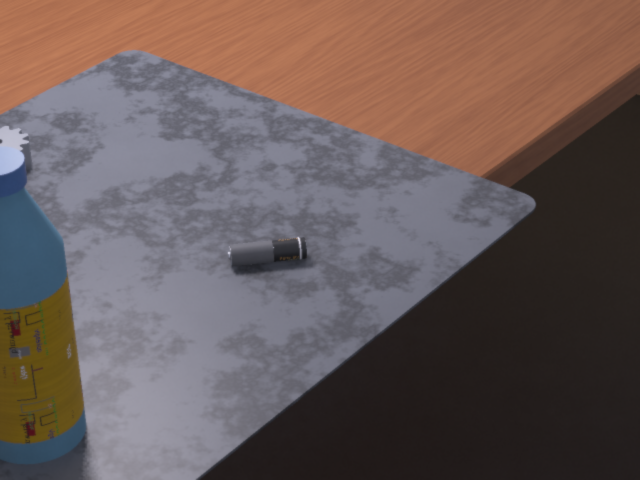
Q1. Is point <180, 479> or point <75, 309> the nearer one?
A1. point <180, 479>

Q2. Is point <1, 323> or point <12, 144> the nearer one?
A2. point <1, 323>

Q3. Is the battery at pixel <267, 251> or point <63, 274> the nearer one?
A3. point <63, 274>

Q4. Is point <428, 327> or point <47, 206> the nearer one?
A4. point <47, 206>

Q5. Tell me the distance between the battery at pixel <267, 251> and point <180, 479>. Measure in centimeters.
A5. 21.1 centimetres

